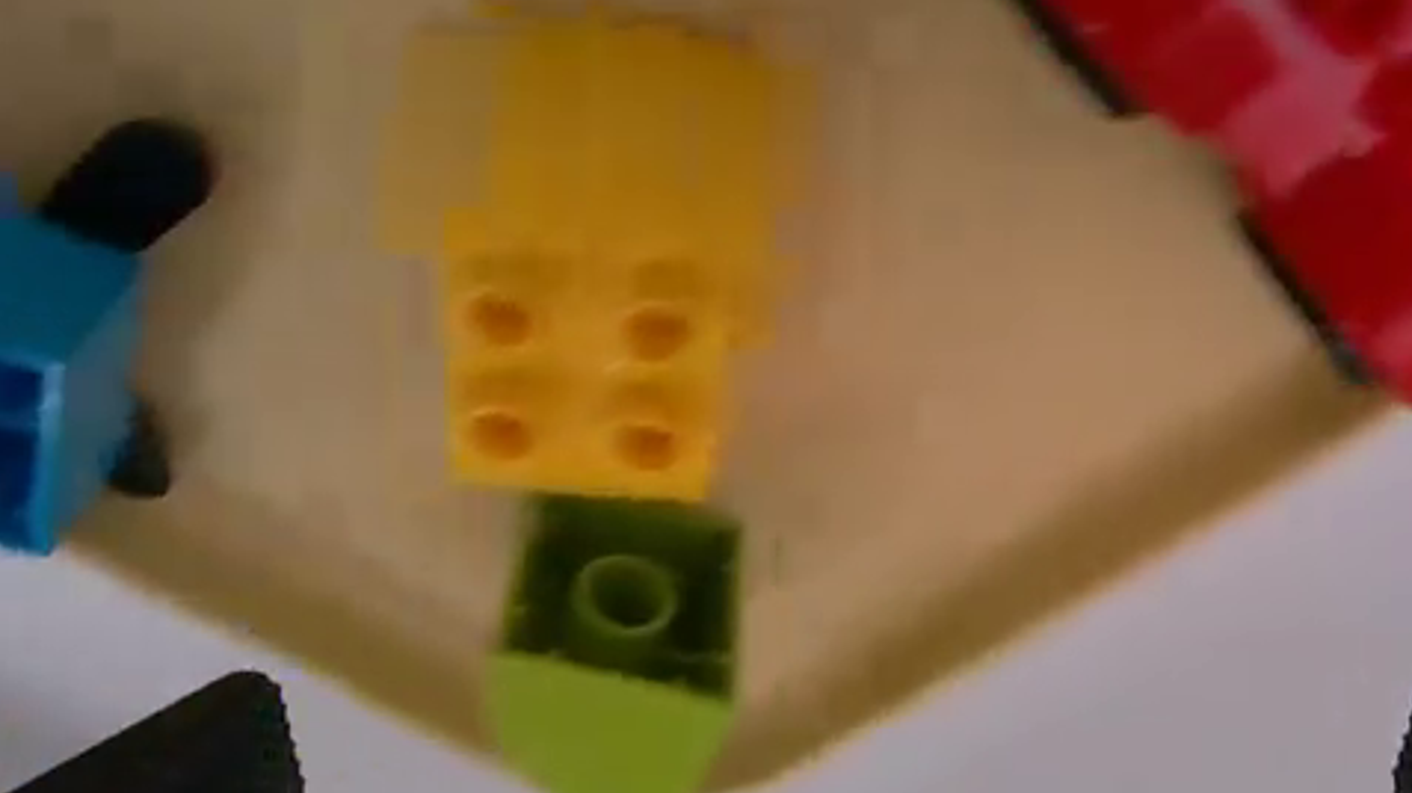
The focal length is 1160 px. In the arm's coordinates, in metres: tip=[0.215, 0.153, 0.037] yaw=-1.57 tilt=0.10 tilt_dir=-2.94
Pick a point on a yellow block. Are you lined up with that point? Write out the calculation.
Yellow block: at (605, 232)
Going straight down, the gripper lands at: (842, 301)
Offset right in the image ≈ -0.025 m
Offset up in the image ≈ 0.022 m
Image right, in the arm's axes = (cos(yaw), sin(yaw)) = (cos(-1.57), sin(-1.57)) = (0.001, -1.000)
Image up, in the arm's axes = (-sin(yaw), cos(yaw)) = (1.000, 0.001)
Move = offset right × image right + offset up × image up = -0.025 × (0.001, -1.000) + 0.022 × (1.000, 0.001) = (0.022, 0.025) m
New position = tip + move = (0.215, 0.153) + (0.022, 0.025) = (0.237, 0.178) m
Length of the move = √(0.022² + 0.025²) = 0.033 m
Lined up (within 0.02 m)? 0.033 ≥ 0.02, so no
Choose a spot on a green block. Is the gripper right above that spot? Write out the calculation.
Green block: at (617, 649)
Going straight down, the gripper lands at: (842, 301)
Offset right in the image ≈ -0.030 m
Offset up in the image ≈ -0.037 m
Image right, in the arm's axes = (cos(yaw), sin(yaw)) = (cos(-1.57), sin(-1.57)) = (0.001, -1.000)
Image up, in the arm's axes = (-sin(yaw), cos(yaw)) = (1.000, 0.001)
Move = offset right × image right + offset up × image up = -0.030 × (0.001, -1.000) + (-0.037) × (1.000, 0.001) = (-0.037, 0.030) m
New position = tip + move = (0.215, 0.153) + (-0.037, 0.030) = (0.178, 0.183) m
Length of the move = √((-0.037)² + 0.030²) = 0.048 m
Lined up (within 0.02 m)? 0.048 ≥ 0.02, so no
